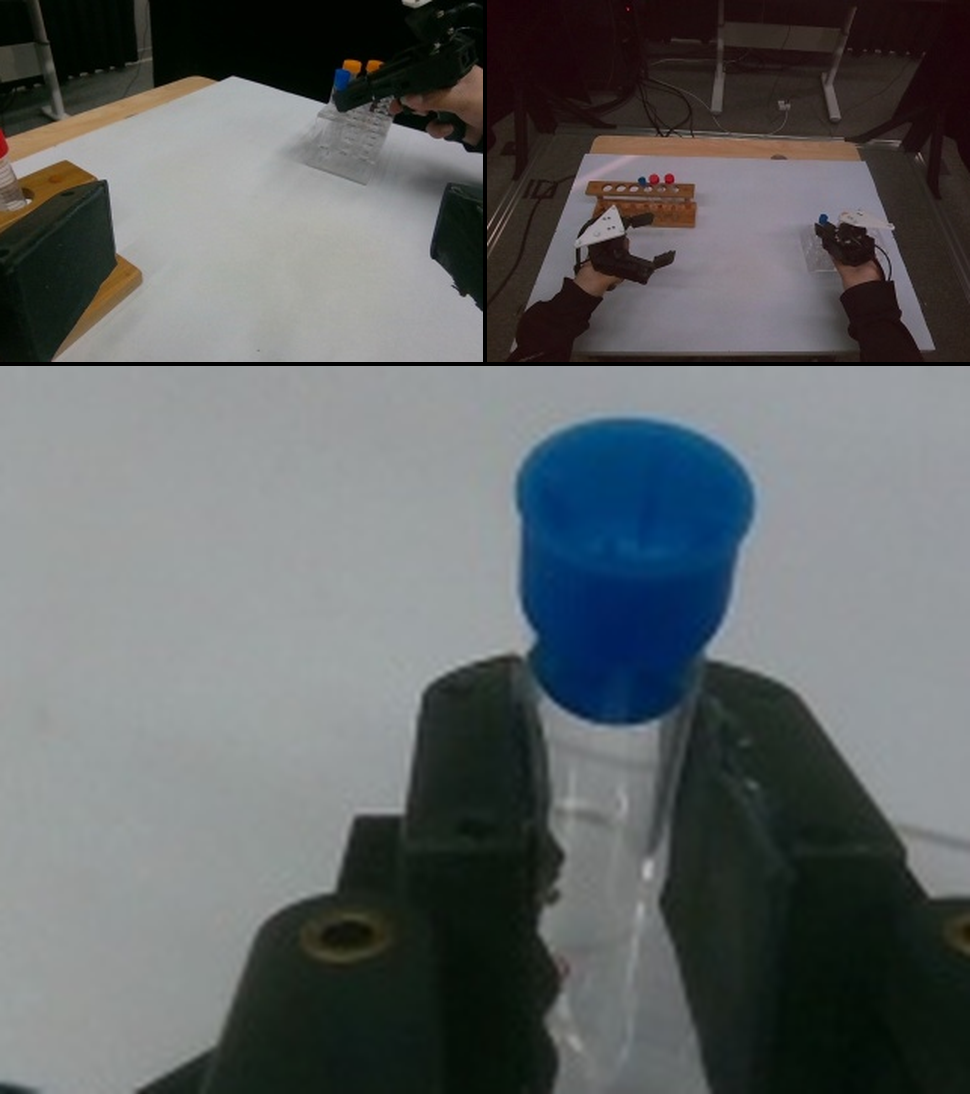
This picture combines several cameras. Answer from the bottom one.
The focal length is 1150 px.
Please verify whether the lens is less than 0.034m from the blue-capped tube located at [635, 722]. Return JSON. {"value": false}
Please verify whether the lens is less than 0.1m from the spot at [98, 548]. Return JSON. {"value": false}
Please verify whether the lens is less than 0.12m from the spot at [414, 548]. Return JSON. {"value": false}
Please verify whether the lens is less than 0.05m from the spot at [524, 995]. Return JSON. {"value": false}
Please verify whether the lens is less than 0.03m from the spot at [387, 995]. Return JSON. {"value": false}
